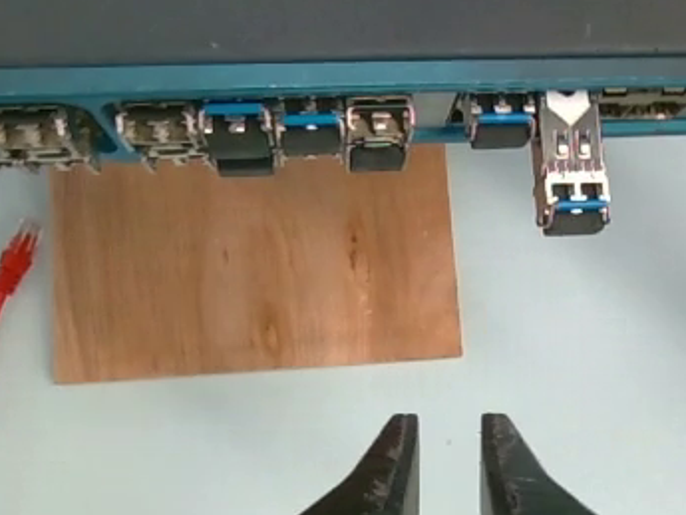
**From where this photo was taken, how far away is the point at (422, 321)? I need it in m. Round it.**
The distance from the camera to the point at (422, 321) is 0.44 m.

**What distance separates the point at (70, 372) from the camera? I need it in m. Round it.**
The point at (70, 372) lies at roughly 0.43 m from the camera.

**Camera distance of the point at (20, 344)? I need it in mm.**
In this image, the depth of the point at (20, 344) is roughly 439 mm.

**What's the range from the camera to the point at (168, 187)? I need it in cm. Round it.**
Measured from the camera, the point at (168, 187) is 45 cm away.

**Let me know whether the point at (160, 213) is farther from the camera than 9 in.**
Yes

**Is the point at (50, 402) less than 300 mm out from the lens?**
No

